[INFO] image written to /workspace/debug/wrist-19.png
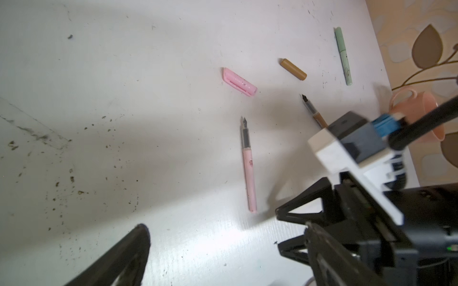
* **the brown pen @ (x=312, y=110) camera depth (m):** 0.302
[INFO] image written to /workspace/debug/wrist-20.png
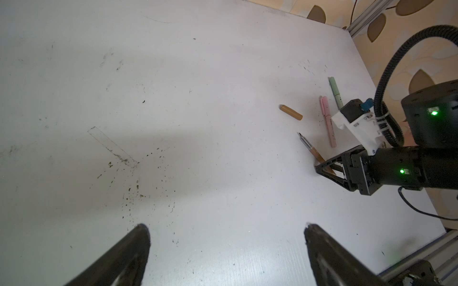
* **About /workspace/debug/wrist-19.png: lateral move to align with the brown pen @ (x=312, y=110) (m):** right by 0.163
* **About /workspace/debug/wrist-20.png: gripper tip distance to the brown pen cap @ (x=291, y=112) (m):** 0.341
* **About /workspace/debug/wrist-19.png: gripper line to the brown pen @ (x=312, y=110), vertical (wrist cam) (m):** up by 0.003
